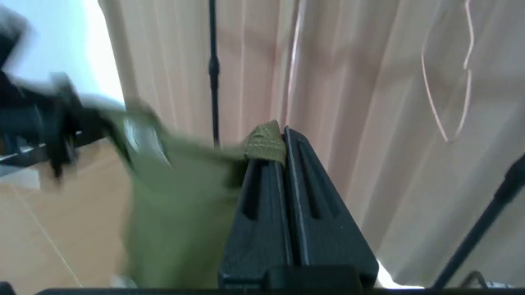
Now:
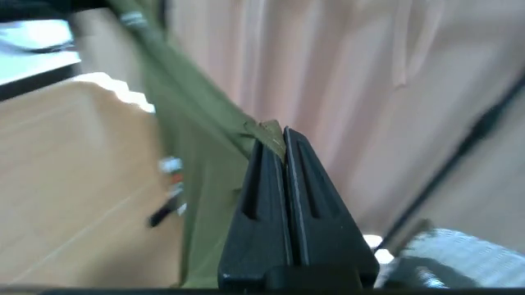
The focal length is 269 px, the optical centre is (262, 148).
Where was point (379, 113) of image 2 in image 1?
[414, 161]
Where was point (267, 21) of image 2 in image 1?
[302, 81]
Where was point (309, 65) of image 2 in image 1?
[342, 117]
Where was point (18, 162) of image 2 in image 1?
[75, 206]
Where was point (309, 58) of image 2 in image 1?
[342, 111]
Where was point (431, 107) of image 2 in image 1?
[467, 155]
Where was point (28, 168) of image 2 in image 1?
[82, 211]
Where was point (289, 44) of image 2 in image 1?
[322, 100]
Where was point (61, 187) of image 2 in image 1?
[109, 230]
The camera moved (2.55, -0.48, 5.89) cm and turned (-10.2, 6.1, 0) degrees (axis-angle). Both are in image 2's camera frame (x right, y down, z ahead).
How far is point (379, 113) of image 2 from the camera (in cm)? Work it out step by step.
In image 1: (414, 161)
Lens distortion: small
Without the rotation = (414, 161) rotated by (10.2, -6.1, 0) degrees = (379, 113)
Parallax in x = 379 − 379 = 0 px, too small to triangulate
Depth ≈ 79.4 cm
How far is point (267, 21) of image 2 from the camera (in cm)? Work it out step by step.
In image 1: (302, 81)
Lens distortion: small
Without the rotation = (302, 81) rotated by (10.2, -6.1, 0) degrees = (275, 28)
Parallax in x = 275 − 267 = 8 px, too small to triangulate
Depth ≈ 76.4 cm
